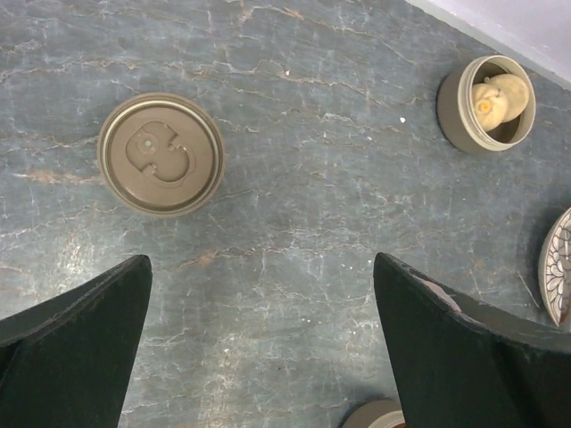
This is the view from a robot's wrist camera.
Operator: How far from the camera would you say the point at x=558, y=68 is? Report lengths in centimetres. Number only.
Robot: 59.0
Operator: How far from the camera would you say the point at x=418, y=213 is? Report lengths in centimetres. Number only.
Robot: 48.8
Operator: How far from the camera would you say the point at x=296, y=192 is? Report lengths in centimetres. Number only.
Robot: 42.5
